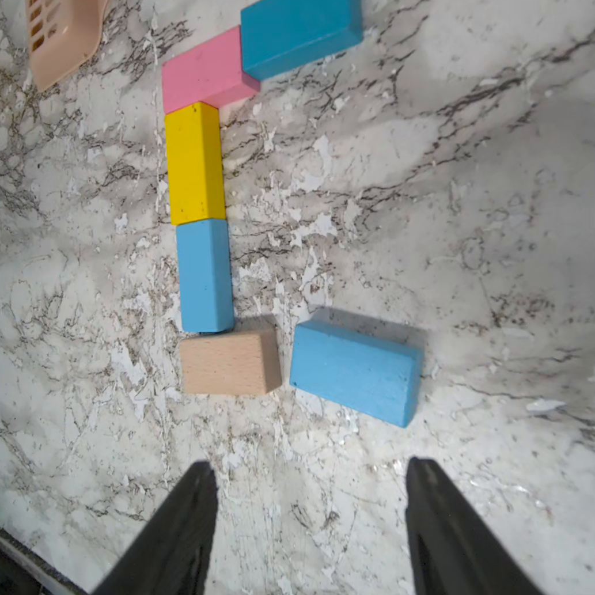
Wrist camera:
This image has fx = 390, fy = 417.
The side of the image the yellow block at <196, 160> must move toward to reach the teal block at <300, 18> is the right.
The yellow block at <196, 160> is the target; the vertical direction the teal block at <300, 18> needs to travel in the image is down.
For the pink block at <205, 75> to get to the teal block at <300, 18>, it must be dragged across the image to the right.
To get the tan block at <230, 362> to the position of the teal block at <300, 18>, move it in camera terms 1.5 inches to the right, 6.0 inches up and 1.1 inches back.
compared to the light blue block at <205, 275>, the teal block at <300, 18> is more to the right in this shot.
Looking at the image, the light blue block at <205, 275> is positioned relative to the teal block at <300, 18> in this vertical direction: down.
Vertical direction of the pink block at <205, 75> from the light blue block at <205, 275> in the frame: up
